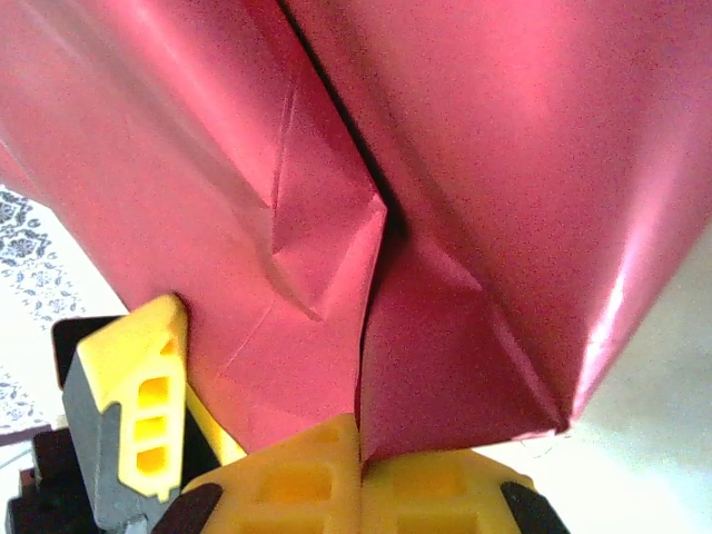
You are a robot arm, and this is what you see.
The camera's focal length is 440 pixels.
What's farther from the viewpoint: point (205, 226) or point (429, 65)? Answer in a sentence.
That's point (205, 226).
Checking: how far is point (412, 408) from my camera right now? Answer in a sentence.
It's roughly 0.075 m from the lens.
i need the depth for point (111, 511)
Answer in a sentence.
That's 0.134 m.
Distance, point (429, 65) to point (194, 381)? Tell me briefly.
Just about 0.140 m.
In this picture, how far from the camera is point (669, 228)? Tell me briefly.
0.063 m from the camera.
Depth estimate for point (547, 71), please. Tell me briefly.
Around 0.062 m.
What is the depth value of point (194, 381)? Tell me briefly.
Somewhere near 0.165 m.
